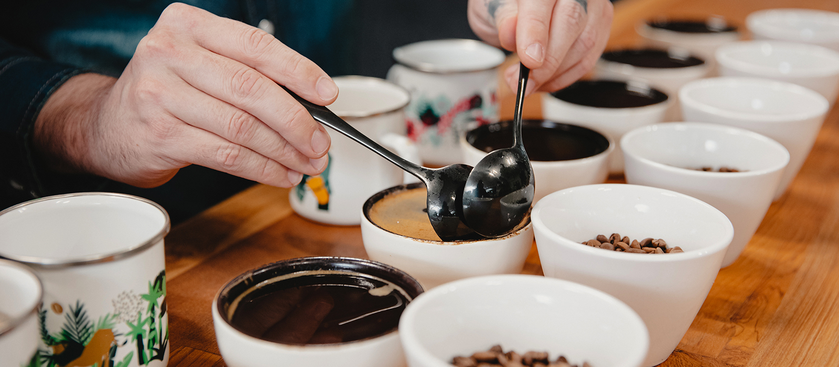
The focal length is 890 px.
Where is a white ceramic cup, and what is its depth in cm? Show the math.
Location: (442, 252)
Opposite edges: (362, 237), (526, 259)
Apparent span = sqrt((526 - 362)^2 + (259 - 237)^2) = 165 px
Real span ≈ 8.7 cm
Depth = focal length * real span / apparent span = 890 * 8.7 / 165 = 46.9 cm
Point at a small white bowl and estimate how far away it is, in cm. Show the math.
Location: (711, 187)
Opposite edges: (624, 137), (774, 194)
Apparent span = sqrt((774 - 624)^2 + (194 - 137)^2) = 160 px
Real span ≈ 9.9 cm
Depth = focal length * real span / apparent span = 890 * 9.9 / 160 = 55.1 cm
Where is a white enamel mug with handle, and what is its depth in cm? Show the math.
Location: (356, 158)
Opposite edges: (324, 222), (391, 83)
Apparent span = sqrt((391 - 324)^2 + (222 - 83)^2) = 154 px
Real span ≈ 10.1 cm
Depth = focal length * real span / apparent span = 890 * 10.1 / 154 = 58.4 cm
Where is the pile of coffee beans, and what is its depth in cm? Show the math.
Location: (632, 245)
Opposite edges: (581, 242), (684, 251)
Apparent span = sqrt((684 - 581)^2 + (251 - 242)^2) = 103 px
Real span ≈ 5.5 cm
Depth = focal length * real span / apparent span = 890 * 5.5 / 103 = 47.5 cm
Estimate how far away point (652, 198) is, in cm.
49.2
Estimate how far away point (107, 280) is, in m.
0.39
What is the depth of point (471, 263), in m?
0.47
